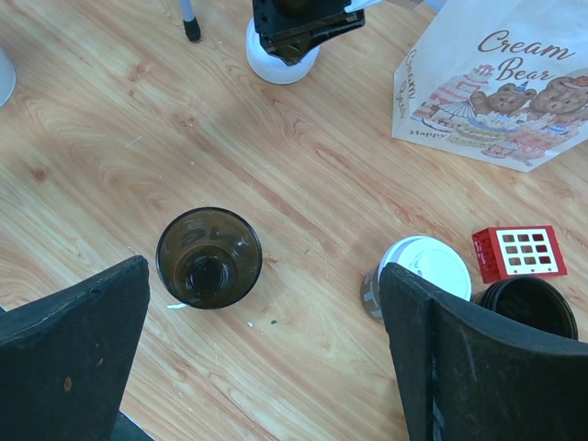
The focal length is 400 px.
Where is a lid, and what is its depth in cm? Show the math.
Location: (424, 254)
Opposite edges: (397, 247), (469, 277)
Apparent span = sqrt((469 - 397)^2 + (277 - 247)^2) = 78 px
Physical span: about 7.4 cm
Distance = focal length * physical span / apparent span = 400 * 7.4 / 78 = 37.9 cm
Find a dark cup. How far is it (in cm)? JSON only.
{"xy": [209, 252], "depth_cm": 42.0}
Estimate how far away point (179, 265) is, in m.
0.376
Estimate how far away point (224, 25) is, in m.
0.536
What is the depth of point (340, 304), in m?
0.440
